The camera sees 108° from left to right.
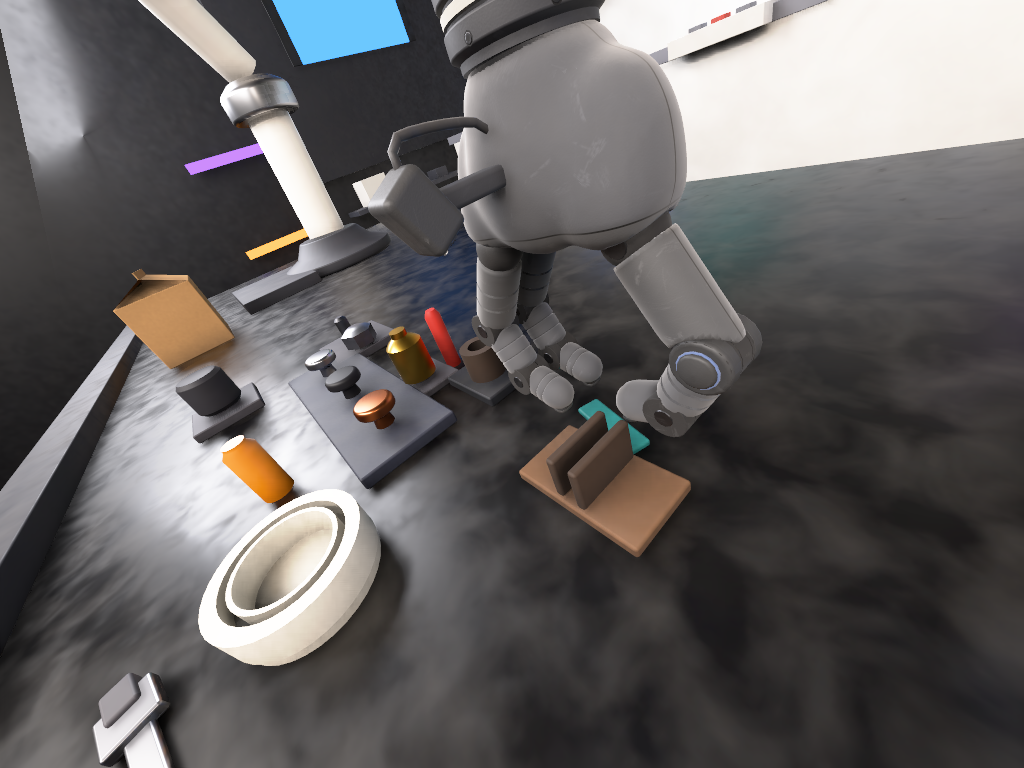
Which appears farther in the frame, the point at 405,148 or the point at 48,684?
the point at 405,148

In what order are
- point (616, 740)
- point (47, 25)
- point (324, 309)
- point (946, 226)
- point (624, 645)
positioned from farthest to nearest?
point (47, 25) > point (324, 309) > point (946, 226) > point (624, 645) > point (616, 740)

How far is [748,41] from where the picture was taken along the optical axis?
55.02 inches

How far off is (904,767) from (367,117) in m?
3.338

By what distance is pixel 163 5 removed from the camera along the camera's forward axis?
0.803m

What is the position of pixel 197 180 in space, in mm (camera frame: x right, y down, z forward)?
(-1823, -1180, 2171)

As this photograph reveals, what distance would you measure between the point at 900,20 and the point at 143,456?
2.128 m

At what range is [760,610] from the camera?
0.155 metres

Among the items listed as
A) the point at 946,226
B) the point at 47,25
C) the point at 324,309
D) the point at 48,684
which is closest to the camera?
the point at 48,684

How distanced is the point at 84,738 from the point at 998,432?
1.618ft

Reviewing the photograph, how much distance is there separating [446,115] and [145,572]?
3.450 metres

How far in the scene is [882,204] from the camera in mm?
409

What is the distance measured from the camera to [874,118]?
1281 mm

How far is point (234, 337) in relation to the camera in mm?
821

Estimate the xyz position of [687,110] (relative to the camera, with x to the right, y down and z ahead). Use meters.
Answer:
(0.779, -1.214, 1.662)

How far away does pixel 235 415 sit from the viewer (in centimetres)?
45.9

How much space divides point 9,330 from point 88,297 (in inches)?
13.47

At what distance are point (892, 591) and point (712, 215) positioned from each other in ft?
1.728

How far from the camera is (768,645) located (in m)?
0.146

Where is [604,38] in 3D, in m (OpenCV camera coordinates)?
(0.031, -0.114, 0.124)

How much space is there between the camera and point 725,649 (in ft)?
0.488

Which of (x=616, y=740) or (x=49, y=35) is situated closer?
(x=616, y=740)
